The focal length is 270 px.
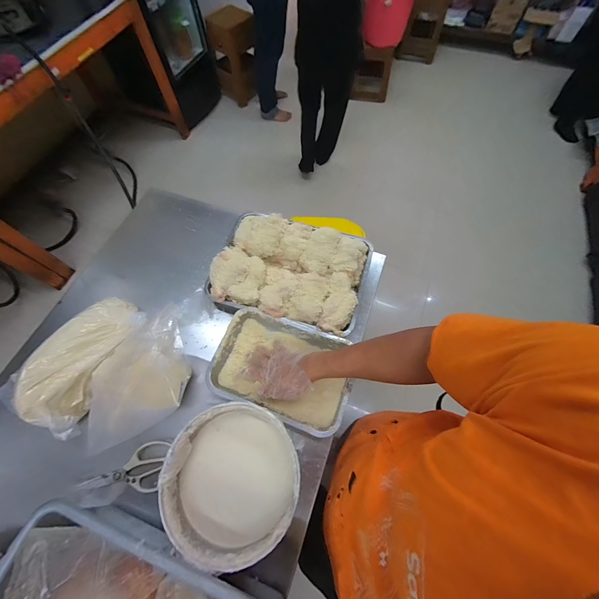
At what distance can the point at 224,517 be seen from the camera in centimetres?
49.2

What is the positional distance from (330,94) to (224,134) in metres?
1.084

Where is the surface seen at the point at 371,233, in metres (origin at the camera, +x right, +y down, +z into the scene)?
(0.592, -0.536, 2.233)

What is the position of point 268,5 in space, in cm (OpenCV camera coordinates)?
(-20.5, -193.4, 179.9)

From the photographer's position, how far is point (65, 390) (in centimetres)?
57.2

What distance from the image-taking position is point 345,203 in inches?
89.28

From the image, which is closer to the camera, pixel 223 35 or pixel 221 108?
pixel 223 35

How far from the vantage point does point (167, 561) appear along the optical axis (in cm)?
40.6

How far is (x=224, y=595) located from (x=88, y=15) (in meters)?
2.391

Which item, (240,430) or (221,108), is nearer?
(240,430)

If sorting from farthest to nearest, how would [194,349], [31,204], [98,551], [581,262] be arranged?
1. [31,204]
2. [581,262]
3. [194,349]
4. [98,551]

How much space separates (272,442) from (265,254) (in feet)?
1.447

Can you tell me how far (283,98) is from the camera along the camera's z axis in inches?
91.91

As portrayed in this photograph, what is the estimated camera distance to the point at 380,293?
214.0 cm

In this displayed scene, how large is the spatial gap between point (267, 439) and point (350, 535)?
0.744 ft

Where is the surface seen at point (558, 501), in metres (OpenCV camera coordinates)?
(0.147, 0.115, 0.155)

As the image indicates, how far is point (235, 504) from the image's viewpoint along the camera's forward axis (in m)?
0.505

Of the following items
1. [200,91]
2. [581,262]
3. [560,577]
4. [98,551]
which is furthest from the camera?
[200,91]

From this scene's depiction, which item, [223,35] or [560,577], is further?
[223,35]

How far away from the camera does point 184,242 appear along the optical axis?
0.806 m

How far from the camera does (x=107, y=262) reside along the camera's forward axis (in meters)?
0.781

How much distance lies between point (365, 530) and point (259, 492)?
10.43 inches

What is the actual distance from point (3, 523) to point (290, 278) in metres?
0.945
